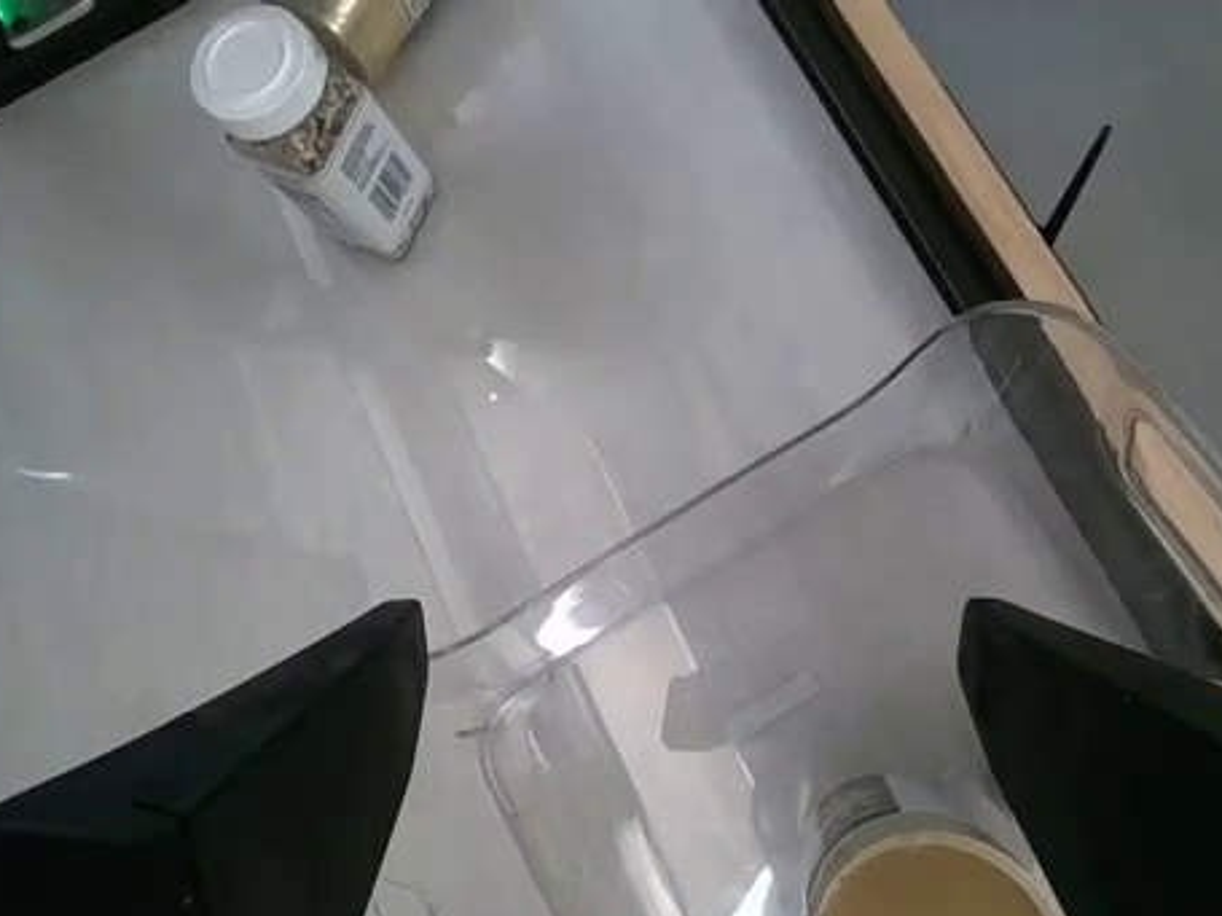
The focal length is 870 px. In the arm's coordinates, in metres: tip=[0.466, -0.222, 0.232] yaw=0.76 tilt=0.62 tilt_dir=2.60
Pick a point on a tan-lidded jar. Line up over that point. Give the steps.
Tan-lidded jar: at (927, 901)
Spot straight below the gripper: (760, 678)
Gap right in the image ≈ 0.041 m
Gap up in the image ≈ -0.056 m
Image right, in the arm's axes = (cos(yaw), sin(yaw)) = (cos(0.76), sin(0.76)) = (0.725, 0.689)
Image up, in the arm's axes = (-sin(yaw), cos(yaw)) = (-0.689, 0.725)
Move = gap right * image right + gap up * image up = 0.041 * (0.725, 0.689) + (-0.056) * (-0.689, 0.725) = (0.068, -0.012) m
Goal = tip + move = (0.466, -0.222) + (0.068, -0.012) = (0.534, -0.234) m
Distance to move = sqrt(0.068^2 + (-0.012)^2) = 0.069 m
Already lined up (within 0.02 m)? 0.069 >= 0.02, so no
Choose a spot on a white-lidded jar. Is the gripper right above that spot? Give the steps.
White-lidded jar: at (310, 132)
Spot straight below the gripper: (760, 678)
Gap right in the image ≈ -0.148 m
Gap up in the image ≈ 0.187 m
Image right, in the arm's axes = (cos(yaw), sin(yaw)) = (cos(0.76), sin(0.76)) = (0.725, 0.689)
Image up, in the arm's axes = (-sin(yaw), cos(yaw)) = (-0.689, 0.725)
Move = gap right * image right + gap up * image up = -0.148 * (0.725, 0.689) + 0.187 * (-0.689, 0.725) = (-0.236, 0.034) m
Goal = tip + move = (0.466, -0.222) + (-0.236, 0.034) = (0.230, -0.188) m
Distance to move = sqrt((-0.236)^2 + 0.034^2) = 0.238 m
Lined up (within 0.02 m)? 0.238 >= 0.02, so no
